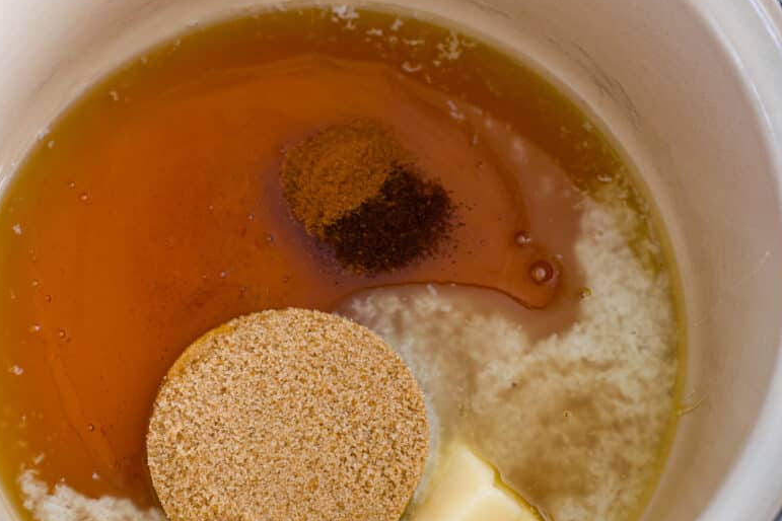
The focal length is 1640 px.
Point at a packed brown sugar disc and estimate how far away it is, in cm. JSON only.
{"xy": [288, 443], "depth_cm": 41.1}
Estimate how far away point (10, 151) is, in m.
0.45
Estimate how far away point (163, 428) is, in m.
0.42
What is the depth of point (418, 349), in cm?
43.5
